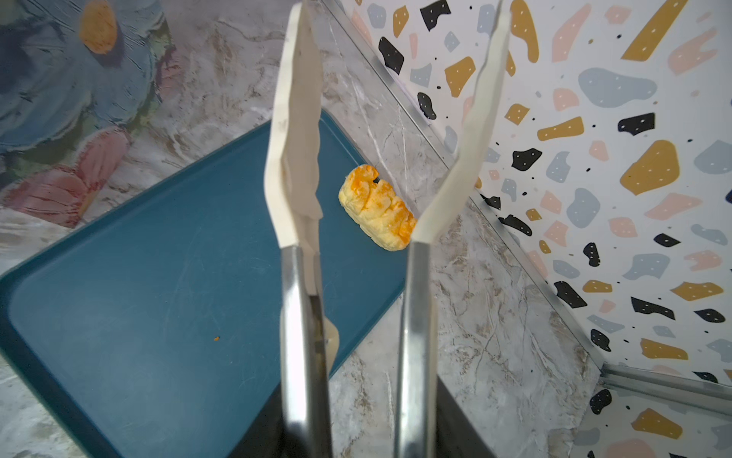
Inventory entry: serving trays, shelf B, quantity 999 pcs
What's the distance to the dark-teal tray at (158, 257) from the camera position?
approximately 0.265m
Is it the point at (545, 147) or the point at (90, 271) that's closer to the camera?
the point at (90, 271)
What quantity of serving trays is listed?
The listed quantity is 999 pcs.
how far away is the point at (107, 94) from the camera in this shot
approximately 0.226m
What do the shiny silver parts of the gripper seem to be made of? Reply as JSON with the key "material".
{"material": "metal"}
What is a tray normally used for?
A tray is normally used for holding or carrying items.
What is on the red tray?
The tray is blue-teal, not red; a yellow-orange lump is on it.
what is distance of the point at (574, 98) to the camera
approximately 0.291m
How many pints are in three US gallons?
24 US pints
